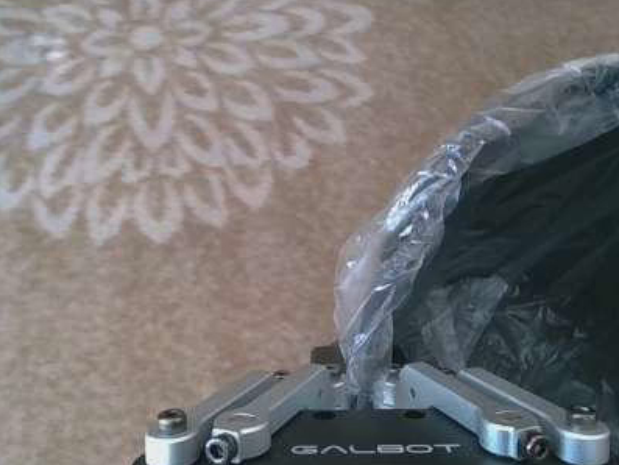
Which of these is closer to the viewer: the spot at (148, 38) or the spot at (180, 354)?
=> spot at (180, 354)
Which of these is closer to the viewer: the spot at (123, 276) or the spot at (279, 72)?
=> spot at (123, 276)
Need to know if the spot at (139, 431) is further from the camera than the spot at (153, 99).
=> No.
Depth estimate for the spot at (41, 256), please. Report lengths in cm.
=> 50.8
